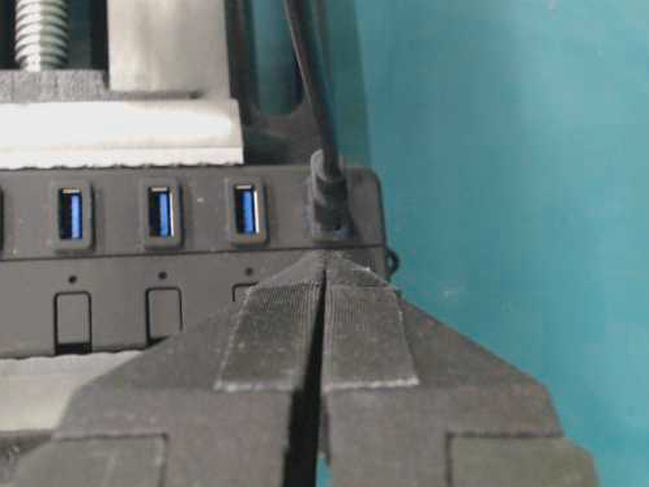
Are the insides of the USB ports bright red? No, they're blue.
Find the distance between the USB at (328,203) and the camera. Report lengths in millimeters. 197 mm
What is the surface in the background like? It is a plain teal surface.
Can you tell how far point (48,111) is from the camera? Report lengths in millimeters. 211 mm
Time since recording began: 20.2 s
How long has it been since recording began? It has been 20.2 seconds since recording began.
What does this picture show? A dark gripper with its fingertips close together is near a cable plugged into a black USB hub, which sits between light metal parts that look like a vise.
